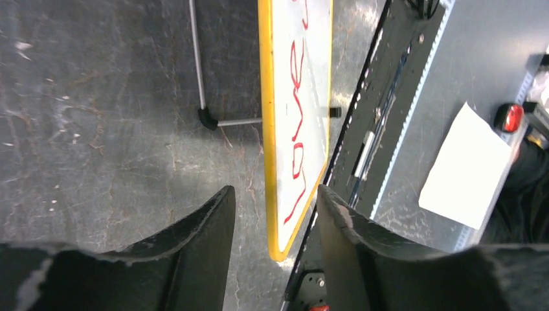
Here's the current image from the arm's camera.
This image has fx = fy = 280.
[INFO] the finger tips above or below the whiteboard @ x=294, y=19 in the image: below
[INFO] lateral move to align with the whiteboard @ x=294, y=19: 0.4 inches right
